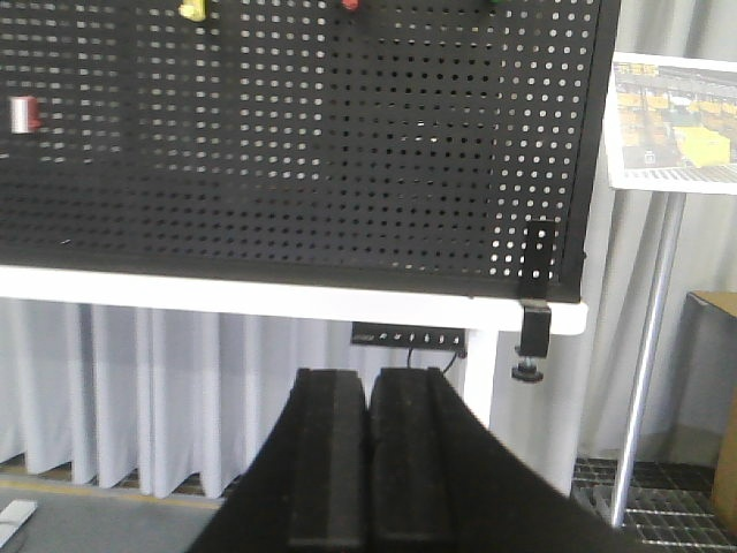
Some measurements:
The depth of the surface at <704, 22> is 130 centimeters.
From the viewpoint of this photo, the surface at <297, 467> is 8 centimeters away.
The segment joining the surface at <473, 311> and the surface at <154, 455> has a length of 119 centimeters.
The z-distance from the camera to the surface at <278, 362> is 147 centimeters.
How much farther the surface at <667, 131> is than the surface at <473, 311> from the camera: 17 centimeters.
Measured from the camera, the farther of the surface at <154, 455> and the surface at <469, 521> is the surface at <154, 455>.
